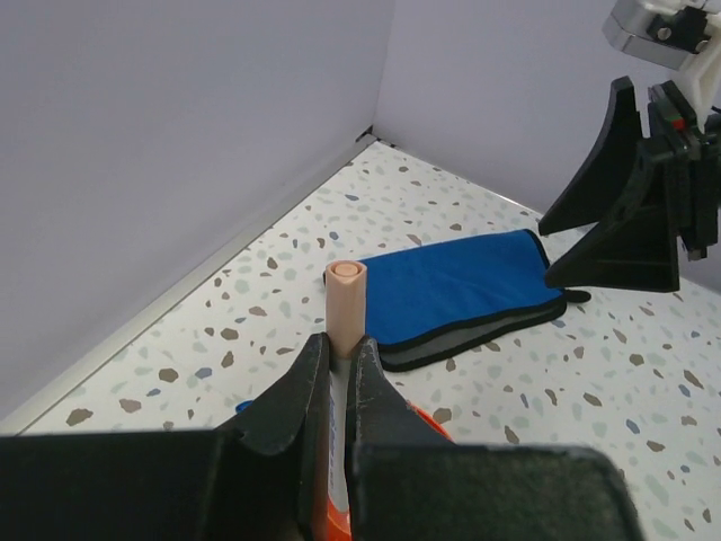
the surface at (x=702, y=62) range from camera: 216 millimetres
Euclidean the surface at (x=702, y=62)–the surface at (x=176, y=67): 380 millimetres
front-most of the surface at (x=176, y=67), the surface at (x=392, y=27): The surface at (x=176, y=67)
the surface at (x=509, y=53) compared to the surface at (x=43, y=389), nearer: The surface at (x=43, y=389)
depth of the surface at (x=445, y=78): 707 millimetres
the surface at (x=43, y=389)–the surface at (x=509, y=53) distance: 705 millimetres
